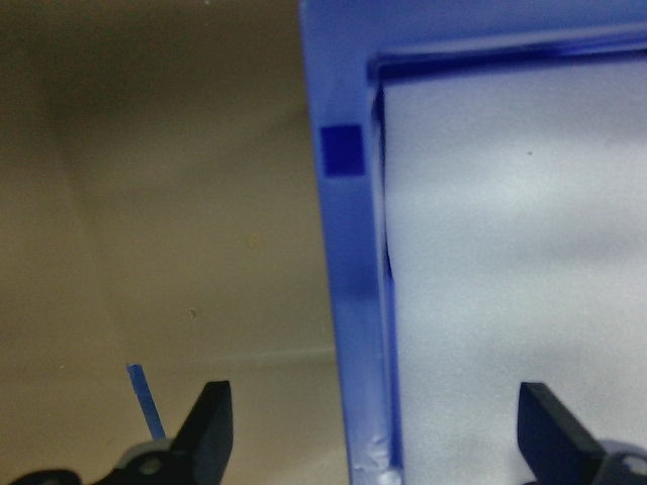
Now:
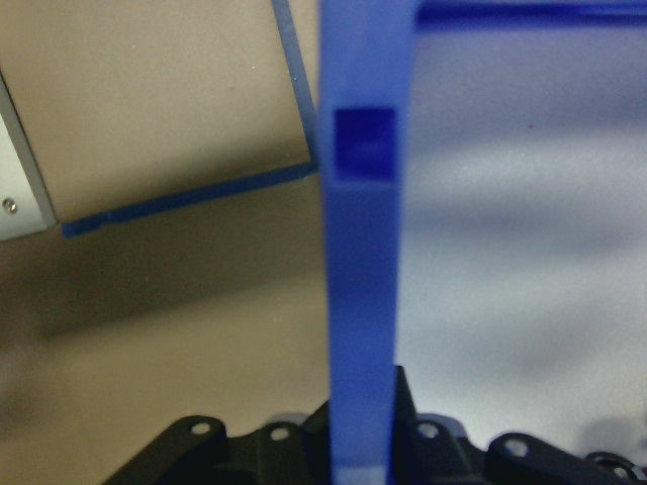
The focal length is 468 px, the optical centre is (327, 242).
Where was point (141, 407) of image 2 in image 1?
[185, 230]
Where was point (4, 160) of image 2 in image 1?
out of view
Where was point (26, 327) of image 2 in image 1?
[27, 90]
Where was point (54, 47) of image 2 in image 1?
out of view
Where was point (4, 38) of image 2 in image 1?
out of view
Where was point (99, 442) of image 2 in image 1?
[122, 280]
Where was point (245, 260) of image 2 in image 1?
out of view
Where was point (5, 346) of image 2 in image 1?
out of view
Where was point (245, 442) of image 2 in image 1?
on the gripper
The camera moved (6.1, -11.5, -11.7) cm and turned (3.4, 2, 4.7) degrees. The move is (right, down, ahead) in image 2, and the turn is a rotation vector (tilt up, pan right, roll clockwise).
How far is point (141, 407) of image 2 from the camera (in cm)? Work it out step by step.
Same point in image 1: (185, 230)
Lens distortion: small
Without the rotation = (185, 230) rotated by (-3.4, -2, -4.7) degrees = (167, 270)
Shift in y = 270 - 407 = -137 px
Pixels from centre = 270 - 242 = 28 px
Depth = (focal length * move down - pixels from centre * move ahead) / shift = (468 * (-11.5) - 28 * (-11.7)) / (-137) = (-5382 - (-327.6)) / (-137) = -5054.4 / (-137) = 36.9 cm
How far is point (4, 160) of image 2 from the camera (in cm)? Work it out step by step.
Same point in image 1: out of view, so can't triangulate
Depth: about 31.2 cm
